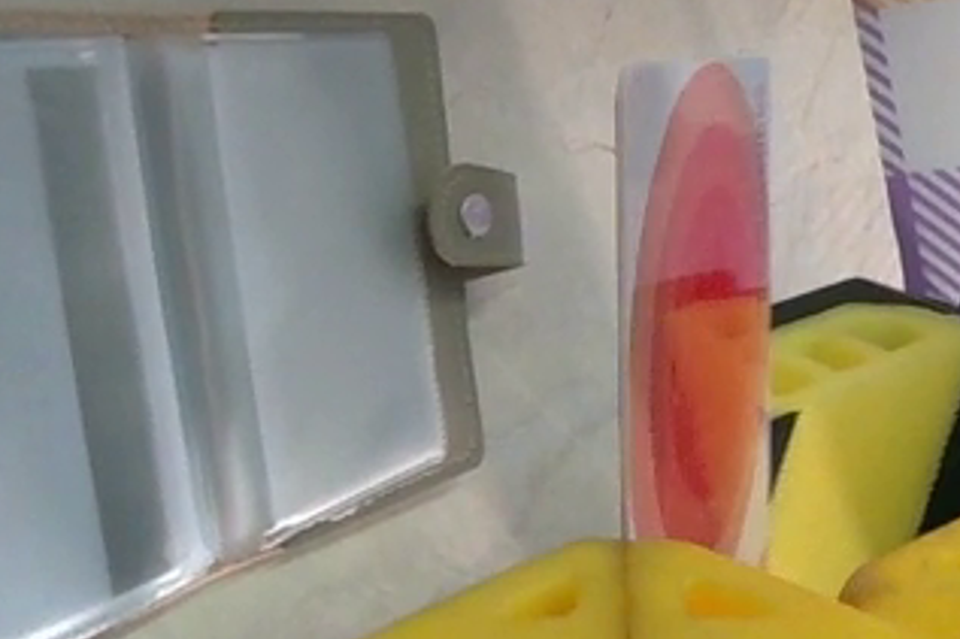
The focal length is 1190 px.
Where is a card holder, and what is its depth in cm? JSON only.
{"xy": [86, 304], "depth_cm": 19.3}
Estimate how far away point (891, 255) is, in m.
0.556
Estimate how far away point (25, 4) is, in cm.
20.0
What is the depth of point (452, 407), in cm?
28.0
